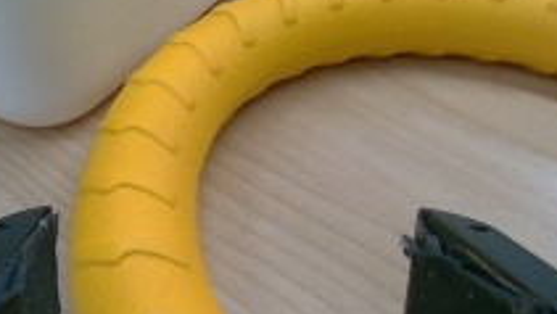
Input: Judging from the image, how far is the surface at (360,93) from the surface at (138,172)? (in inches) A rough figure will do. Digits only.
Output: 5
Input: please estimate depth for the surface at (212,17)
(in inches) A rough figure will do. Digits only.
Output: 9
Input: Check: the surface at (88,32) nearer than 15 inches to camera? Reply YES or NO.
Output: YES.
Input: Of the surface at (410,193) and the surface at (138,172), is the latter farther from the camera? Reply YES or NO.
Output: NO.
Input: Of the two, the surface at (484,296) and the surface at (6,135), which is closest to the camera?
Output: surface at (484,296)
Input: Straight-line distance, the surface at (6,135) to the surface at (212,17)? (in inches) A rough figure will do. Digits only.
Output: 4
